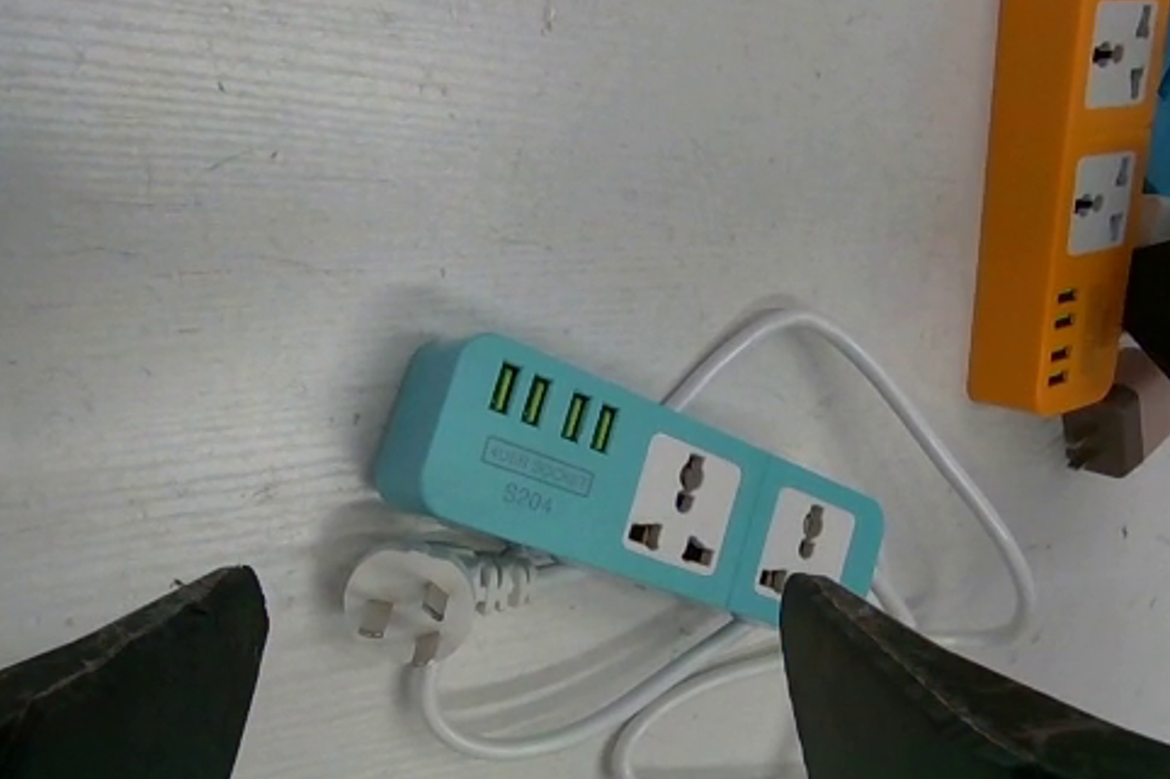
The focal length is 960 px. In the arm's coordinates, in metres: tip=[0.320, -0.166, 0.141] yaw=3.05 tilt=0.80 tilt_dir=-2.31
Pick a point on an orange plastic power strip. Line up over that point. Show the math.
Orange plastic power strip: pixel (1081, 40)
Spot straight below the gripper: (289, 440)
Offset right in the image ≈ 0.260 m
Offset up in the image ≈ 0.113 m
Image right, in the arm's axes = (cos(yaw), sin(yaw)) = (cos(3.05), sin(3.05)) = (-0.996, 0.091)
Image up, in the arm's axes = (-sin(yaw), cos(yaw)) = (-0.091, -0.996)
Move = offset right × image right + offset up × image up = 0.260 × (-0.996, 0.091) + 0.113 × (-0.091, -0.996) = (-0.269, -0.089) m
New position = tip + move = (0.320, -0.166) + (-0.269, -0.089) = (0.051, -0.255) m
Length of the move = √((-0.269)² + (-0.089)²) = 0.283 m
Lined up before moving (within 0.02 m)? 0.283 ≥ 0.02, so no
